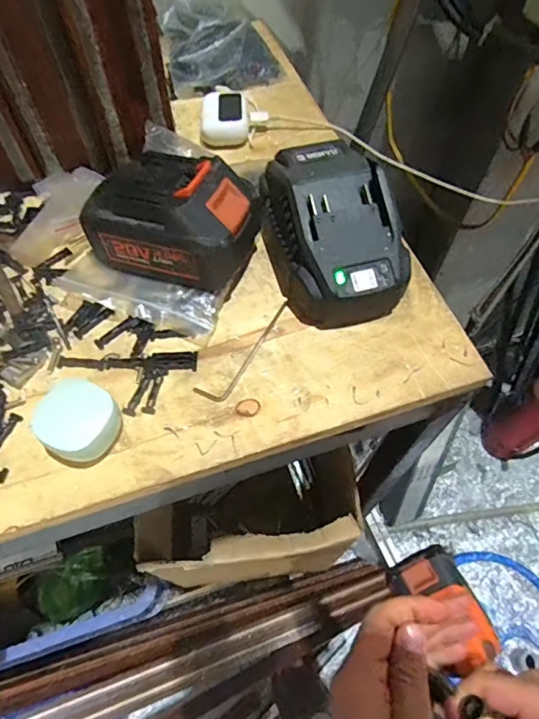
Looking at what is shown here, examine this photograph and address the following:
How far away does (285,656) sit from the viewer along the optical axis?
1.169 metres

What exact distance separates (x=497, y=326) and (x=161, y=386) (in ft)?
3.927

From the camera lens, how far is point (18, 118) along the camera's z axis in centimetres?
35.9

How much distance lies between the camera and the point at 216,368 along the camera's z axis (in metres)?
0.321

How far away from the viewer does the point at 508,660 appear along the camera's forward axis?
36.23 inches

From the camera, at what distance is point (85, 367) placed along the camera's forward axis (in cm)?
32.0

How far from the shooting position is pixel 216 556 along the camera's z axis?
1.746 ft

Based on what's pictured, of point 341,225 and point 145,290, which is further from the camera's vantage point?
point 145,290

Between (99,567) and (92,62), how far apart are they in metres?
0.694

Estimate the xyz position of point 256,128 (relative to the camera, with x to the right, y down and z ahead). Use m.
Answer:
(-0.013, -0.221, 0.446)

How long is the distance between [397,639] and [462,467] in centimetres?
128.2

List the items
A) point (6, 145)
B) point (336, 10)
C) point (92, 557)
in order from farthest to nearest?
point (92, 557) → point (336, 10) → point (6, 145)

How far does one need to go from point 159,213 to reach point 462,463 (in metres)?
1.399

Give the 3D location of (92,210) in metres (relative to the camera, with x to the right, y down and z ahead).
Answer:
(-0.121, -0.102, 0.320)

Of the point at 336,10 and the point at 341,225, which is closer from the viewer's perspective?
the point at 341,225

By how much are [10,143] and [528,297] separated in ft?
4.013

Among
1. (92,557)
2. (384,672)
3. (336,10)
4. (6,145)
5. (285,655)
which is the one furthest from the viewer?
(285,655)

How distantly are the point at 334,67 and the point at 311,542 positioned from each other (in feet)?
2.030

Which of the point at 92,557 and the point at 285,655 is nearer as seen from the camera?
the point at 92,557

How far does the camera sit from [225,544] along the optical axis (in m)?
0.547

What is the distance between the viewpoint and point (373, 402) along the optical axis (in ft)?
1.008

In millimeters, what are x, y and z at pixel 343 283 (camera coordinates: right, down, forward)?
(49, -50, 308)

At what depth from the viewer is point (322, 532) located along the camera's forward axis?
0.553 metres
